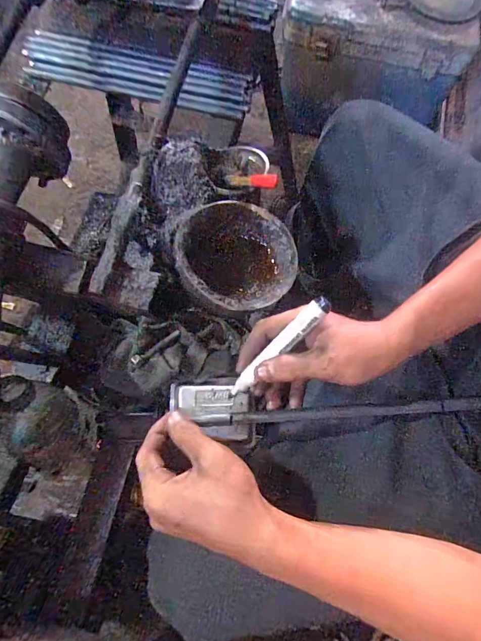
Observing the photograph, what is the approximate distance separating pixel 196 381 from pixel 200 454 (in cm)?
9.5

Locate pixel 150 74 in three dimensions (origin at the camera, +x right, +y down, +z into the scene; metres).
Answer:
(-0.123, -0.338, 0.504)

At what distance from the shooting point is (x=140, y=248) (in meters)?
0.367

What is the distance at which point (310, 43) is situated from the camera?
0.939 meters

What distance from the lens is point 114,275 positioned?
0.356m

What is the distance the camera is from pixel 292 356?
30.5 cm

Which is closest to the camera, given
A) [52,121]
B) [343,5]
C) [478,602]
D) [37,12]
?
[478,602]

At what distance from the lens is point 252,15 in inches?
19.81

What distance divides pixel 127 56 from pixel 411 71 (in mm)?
795

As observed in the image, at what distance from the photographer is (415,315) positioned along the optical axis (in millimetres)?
312

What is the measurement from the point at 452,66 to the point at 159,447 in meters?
1.156

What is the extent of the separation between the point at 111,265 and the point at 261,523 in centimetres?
25.9

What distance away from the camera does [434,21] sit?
88.2cm

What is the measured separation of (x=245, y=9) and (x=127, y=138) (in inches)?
19.87

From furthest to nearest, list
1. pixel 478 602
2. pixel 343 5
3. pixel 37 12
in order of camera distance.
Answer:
pixel 343 5, pixel 37 12, pixel 478 602

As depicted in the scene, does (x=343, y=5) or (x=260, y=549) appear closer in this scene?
(x=260, y=549)

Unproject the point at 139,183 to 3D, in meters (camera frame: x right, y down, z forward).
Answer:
(-0.102, -0.139, 0.375)

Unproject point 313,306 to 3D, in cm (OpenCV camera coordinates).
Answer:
(6.2, -1.2, 30.0)

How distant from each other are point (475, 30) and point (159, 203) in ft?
3.447

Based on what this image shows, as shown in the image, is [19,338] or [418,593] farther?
[19,338]

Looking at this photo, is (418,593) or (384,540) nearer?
(418,593)

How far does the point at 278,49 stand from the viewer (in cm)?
95.2

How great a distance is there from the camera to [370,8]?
0.887 meters
